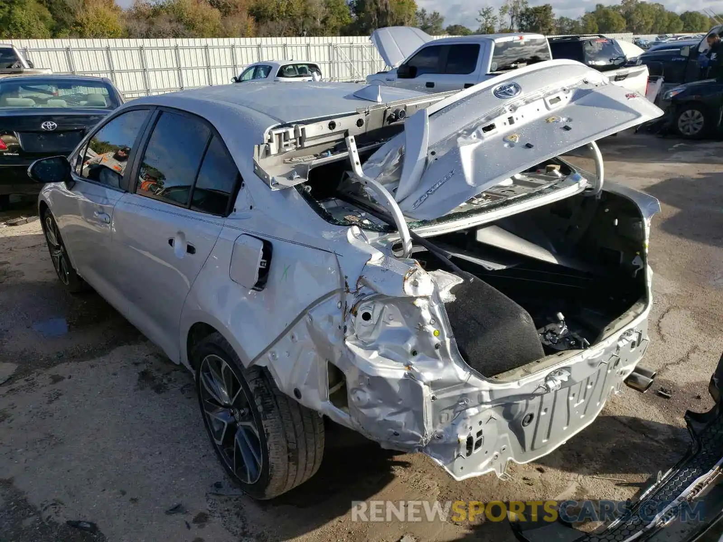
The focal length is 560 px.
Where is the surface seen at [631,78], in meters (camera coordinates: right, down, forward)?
(4.81, -3.43, 10.03)

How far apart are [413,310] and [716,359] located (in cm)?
294

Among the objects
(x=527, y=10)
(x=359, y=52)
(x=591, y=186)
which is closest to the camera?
(x=591, y=186)

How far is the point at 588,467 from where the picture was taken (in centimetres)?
288

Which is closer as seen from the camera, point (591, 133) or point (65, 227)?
point (591, 133)

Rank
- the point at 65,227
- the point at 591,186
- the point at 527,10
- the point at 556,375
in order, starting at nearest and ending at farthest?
the point at 556,375 < the point at 591,186 < the point at 65,227 < the point at 527,10

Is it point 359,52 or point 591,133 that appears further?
point 359,52

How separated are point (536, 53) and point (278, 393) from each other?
951 cm

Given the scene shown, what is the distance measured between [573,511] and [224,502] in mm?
1640

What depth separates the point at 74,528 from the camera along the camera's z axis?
8.45 feet

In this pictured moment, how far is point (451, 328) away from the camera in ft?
6.59

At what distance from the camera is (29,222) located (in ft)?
23.9

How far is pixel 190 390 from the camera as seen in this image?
360cm

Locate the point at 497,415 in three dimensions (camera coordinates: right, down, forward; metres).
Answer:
(0.50, 0.53, 2.08)

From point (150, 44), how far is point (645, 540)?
24.0m

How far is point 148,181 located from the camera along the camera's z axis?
10.6 feet

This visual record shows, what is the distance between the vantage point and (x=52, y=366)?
3.93 metres

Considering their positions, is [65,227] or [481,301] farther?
[65,227]

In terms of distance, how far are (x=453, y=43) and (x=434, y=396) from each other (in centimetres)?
961

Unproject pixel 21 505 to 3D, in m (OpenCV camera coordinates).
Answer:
(-1.63, 1.13, 2.71)

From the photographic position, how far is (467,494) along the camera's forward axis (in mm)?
2738

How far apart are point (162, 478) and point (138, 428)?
0.48 metres

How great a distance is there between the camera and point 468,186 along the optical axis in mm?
2281
